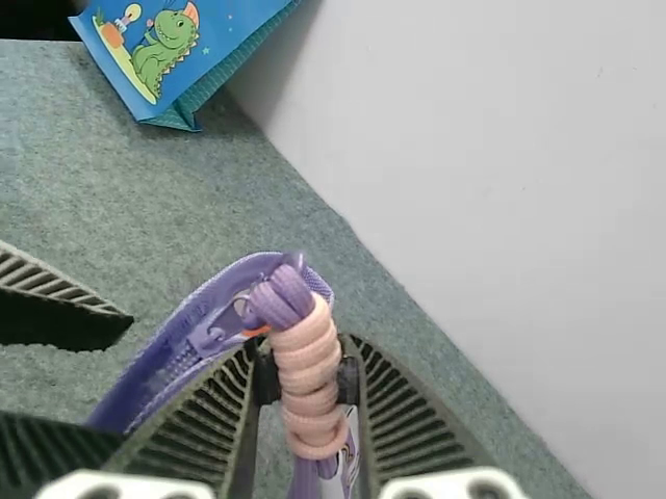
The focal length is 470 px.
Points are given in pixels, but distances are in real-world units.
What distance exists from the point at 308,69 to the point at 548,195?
0.318m

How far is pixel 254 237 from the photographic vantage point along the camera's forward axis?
0.505 metres

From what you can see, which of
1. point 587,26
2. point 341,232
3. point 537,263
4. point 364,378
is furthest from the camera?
point 341,232

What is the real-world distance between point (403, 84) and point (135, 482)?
48.6 centimetres

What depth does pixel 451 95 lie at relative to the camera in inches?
18.43

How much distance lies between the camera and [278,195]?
570 mm

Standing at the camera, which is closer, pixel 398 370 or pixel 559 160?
pixel 398 370

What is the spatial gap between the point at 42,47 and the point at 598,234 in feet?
2.118

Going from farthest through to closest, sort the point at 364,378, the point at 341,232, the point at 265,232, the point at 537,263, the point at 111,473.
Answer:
the point at 341,232
the point at 265,232
the point at 537,263
the point at 364,378
the point at 111,473

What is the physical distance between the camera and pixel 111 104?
548 millimetres

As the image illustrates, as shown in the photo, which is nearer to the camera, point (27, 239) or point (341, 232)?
point (27, 239)

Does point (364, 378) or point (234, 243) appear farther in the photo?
point (234, 243)

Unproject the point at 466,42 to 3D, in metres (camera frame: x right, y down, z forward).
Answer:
(0.117, -0.197, 0.446)

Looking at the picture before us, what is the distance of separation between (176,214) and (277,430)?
0.238 meters

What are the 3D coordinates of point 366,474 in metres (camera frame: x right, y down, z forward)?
(0.004, 0.037, 0.077)

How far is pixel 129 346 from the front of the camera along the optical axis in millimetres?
365

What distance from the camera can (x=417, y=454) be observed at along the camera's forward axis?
81mm

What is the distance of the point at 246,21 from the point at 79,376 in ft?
1.303

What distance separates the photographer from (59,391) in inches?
12.72

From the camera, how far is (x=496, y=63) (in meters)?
0.435

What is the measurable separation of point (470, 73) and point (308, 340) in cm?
41.8

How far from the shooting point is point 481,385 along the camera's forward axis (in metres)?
0.510

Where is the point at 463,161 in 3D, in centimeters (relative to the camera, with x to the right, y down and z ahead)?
(12.2, -9.0, 47.7)
